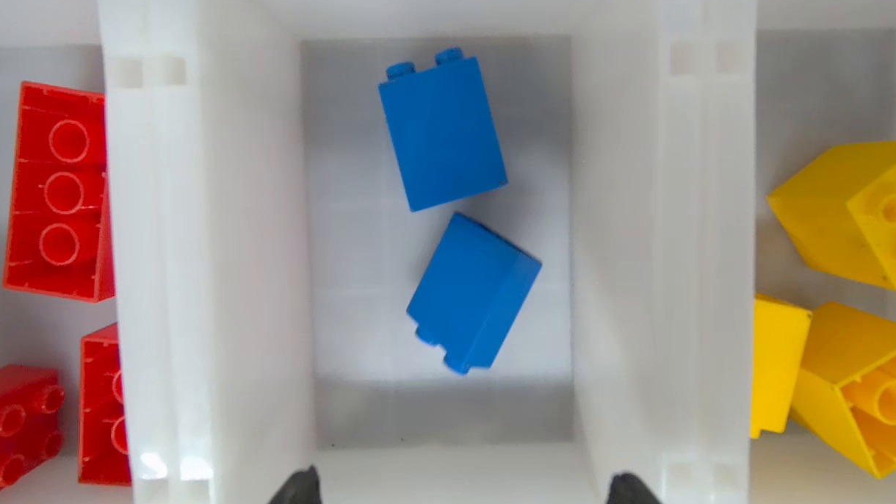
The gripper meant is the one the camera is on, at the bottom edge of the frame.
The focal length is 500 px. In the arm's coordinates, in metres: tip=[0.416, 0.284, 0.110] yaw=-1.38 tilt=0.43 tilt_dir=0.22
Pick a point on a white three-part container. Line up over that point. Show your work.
White three-part container: pixel (692, 35)
Where the gripper would land: (455, 358)
Gap right in the image ≈ 0.052 m
Gap up in the image ≈ 0.086 m
Image right, in the arm's axes = (cos(yaw), sin(yaw)) = (cos(-1.38), sin(-1.38)) = (0.190, -0.982)
Image up, in the arm's axes = (-sin(yaw), cos(yaw)) = (0.982, 0.190)
Move = gap right × image right + gap up × image up = 0.052 × (0.190, -0.982) + 0.086 × (0.982, 0.190) = (0.094, -0.035) m
Goal = tip + move = (0.416, 0.284) + (0.094, -0.035) = (0.510, 0.249) m
Distance to move = √(0.094² + (-0.035)²) = 0.100 m
Lined up before moving (within 0.02 m)? 0.100 ≥ 0.02, so no
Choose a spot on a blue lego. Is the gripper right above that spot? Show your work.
Blue lego: pixel (433, 103)
Where the gripper would land: (455, 358)
Gap right in the image ≈ -0.006 m
Gap up in the image ≈ 0.079 m
Image right, in the arm's axes = (cos(yaw), sin(yaw)) = (cos(-1.38), sin(-1.38)) = (0.190, -0.982)
Image up, in the arm's axes = (-sin(yaw), cos(yaw)) = (0.982, 0.190)
Move = gap right × image right + gap up × image up = -0.006 × (0.190, -0.982) + 0.079 × (0.982, 0.190) = (0.076, 0.021) m
Goal = tip + move = (0.416, 0.284) + (0.076, 0.021) = (0.492, 0.305) m
Distance to move = √(0.076² + 0.021²) = 0.079 m
Lined up (within 0.02 m)? 0.079 ≥ 0.02, so no
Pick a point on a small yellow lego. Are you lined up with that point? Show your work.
Small yellow lego: pixel (781, 320)
Where the gripper would land: (455, 358)
Gap right in the image ≈ 0.104 m
Gap up in the image ≈ 0.015 m
Image right, in the arm's axes = (cos(yaw), sin(yaw)) = (cos(-1.38), sin(-1.38)) = (0.190, -0.982)
Image up, in the arm's axes = (-sin(yaw), cos(yaw)) = (0.982, 0.190)
Move = gap right × image right + gap up × image up = 0.104 × (0.190, -0.982) + 0.015 × (0.982, 0.190) = (0.034, -0.099) m
Goal = tip + move = (0.416, 0.284) + (0.034, -0.099) = (0.450, 0.185) m
Distance to move = √(0.034² + (-0.099)²) = 0.105 m
Lined up (within 0.02 m)? 0.105 ≥ 0.02, so no
